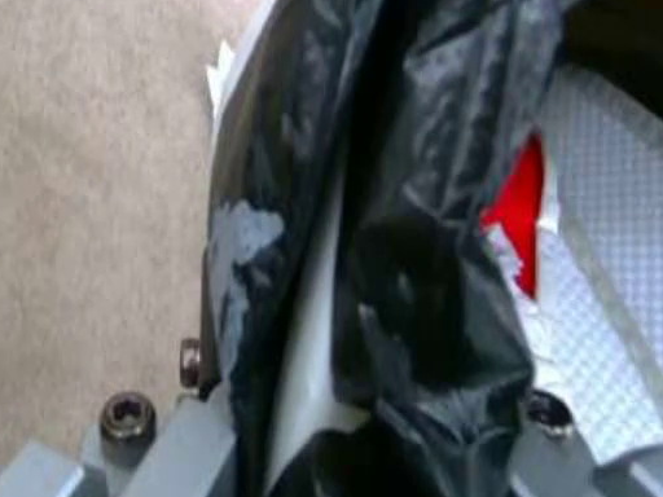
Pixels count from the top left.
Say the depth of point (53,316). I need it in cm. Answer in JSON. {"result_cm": 45.9}
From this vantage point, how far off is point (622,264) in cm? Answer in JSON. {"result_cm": 20.5}
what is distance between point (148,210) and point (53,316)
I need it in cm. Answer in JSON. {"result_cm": 12.6}
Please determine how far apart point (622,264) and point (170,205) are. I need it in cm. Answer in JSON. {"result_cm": 44.3}
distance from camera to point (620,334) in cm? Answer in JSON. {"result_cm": 19.9}
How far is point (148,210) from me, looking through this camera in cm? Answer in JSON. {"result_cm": 55.7}
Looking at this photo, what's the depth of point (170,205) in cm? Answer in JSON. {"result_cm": 57.8}
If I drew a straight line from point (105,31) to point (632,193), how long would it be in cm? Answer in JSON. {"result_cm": 51.5}
